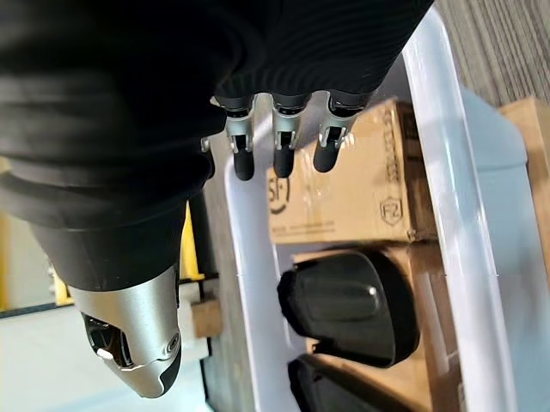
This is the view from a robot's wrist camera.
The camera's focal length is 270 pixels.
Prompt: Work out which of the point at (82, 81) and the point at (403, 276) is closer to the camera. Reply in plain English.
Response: The nearer one is the point at (82, 81).

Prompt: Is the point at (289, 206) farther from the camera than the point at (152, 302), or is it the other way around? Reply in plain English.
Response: I'd go with the point at (289, 206).

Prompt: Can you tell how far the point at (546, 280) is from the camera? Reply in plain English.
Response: Estimated at 343 mm.

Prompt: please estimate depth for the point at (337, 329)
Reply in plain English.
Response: Depth: 370 mm.

